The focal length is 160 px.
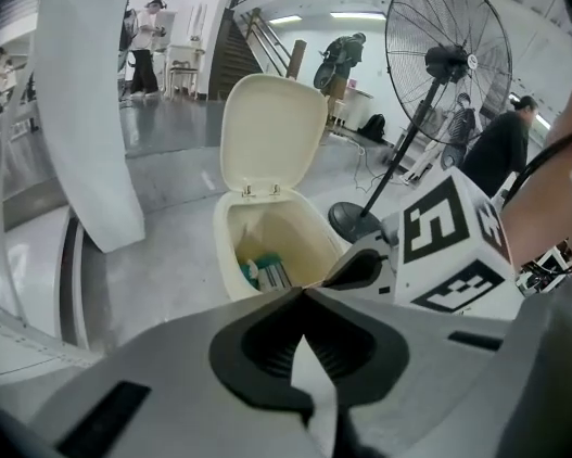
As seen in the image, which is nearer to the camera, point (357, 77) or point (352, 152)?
point (352, 152)

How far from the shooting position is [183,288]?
550mm

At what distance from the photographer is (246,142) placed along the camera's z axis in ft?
0.92

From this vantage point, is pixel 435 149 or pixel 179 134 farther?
pixel 435 149

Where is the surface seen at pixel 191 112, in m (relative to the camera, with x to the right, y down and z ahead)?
(-0.890, -1.021, 1.157)

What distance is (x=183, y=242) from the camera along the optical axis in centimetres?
67.0

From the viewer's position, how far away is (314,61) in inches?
107.51

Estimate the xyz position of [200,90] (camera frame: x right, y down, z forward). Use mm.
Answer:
(-1247, -1846, 1650)

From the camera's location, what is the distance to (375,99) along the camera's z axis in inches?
90.67

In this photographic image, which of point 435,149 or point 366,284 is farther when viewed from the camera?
point 435,149

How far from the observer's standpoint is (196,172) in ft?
2.45

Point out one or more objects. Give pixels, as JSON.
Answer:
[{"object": "black pedestal fan", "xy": [444, 38]}]

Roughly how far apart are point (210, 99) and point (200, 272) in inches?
96.08

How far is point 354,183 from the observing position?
1.54m

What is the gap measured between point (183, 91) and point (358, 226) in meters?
3.71

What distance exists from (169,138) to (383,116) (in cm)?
332.2

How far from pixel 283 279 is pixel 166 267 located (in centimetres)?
46.6

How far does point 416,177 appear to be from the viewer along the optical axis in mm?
1988
